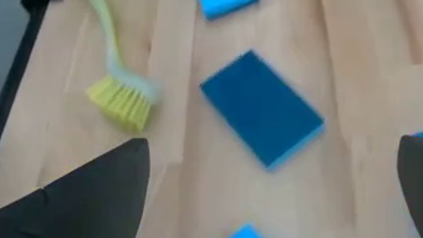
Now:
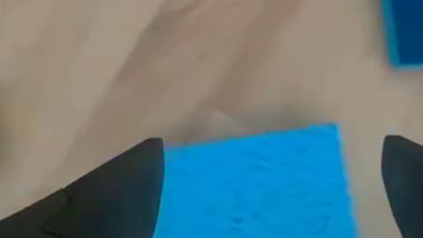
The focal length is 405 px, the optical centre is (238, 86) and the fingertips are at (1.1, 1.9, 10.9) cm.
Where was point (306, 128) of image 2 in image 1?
[233, 236]
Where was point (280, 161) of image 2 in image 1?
out of view
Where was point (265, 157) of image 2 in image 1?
out of view
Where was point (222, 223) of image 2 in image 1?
out of view
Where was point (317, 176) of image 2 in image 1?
out of view
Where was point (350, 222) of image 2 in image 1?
out of view
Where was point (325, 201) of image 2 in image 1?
out of view
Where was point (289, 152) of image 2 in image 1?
out of view
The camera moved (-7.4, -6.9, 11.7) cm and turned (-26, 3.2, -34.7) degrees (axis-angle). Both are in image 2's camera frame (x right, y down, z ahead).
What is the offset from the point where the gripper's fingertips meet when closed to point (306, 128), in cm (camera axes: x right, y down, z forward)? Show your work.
Match in image 1: (233, 236)
Lens distortion: small
With the camera's turn undone = (233, 236) rotated by (26, -3.2, 34.7) degrees = (185, 22)
Parallax in x = 185 - 306 = -121 px
Pixels from centre = 185 - 238 = -53 px
Depth = (focal length * move right - pixels from centre * move ahead) / parallax = (405 * (-7.4) - (-53) * 11.7) / (-121) = (-2997 - (-620.1)) / (-121) = -2376.9 / (-121) = 19.6 cm
Right of the camera = (x - centre x) * depth / focal length = (306 - 238) * 19.6 / 405 = 3.3 cm
Down from the camera = (y - centre y) * depth / focal length = (128 - 86) * 19.6 / 405 = 2.0 cm
Offset = (right, down, depth) - fingertips = (3.3, 2.0, 19.6) - (1.1, 1.9, 10.9) = (2.2, 0.1, 8.7) cm
Between the fingers? no
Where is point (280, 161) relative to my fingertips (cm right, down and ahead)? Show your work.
Match in image 1: out of view, so can't triangulate
Depth: about 19.0 cm
Right of the camera = (x - centre x) * depth / focal length = (280 - 238) * 19.0 / 405 = 2.0 cm
Down from the camera = (y - centre y) * depth / focal length = (161 - 86) * 19.0 / 405 = 3.5 cm
Offset = (right, down, depth) - fingertips = (2.0, 3.5, 19.0) - (1.1, 1.9, 10.9) = (0.9, 1.6, 8.1) cm
Between the fingers? no
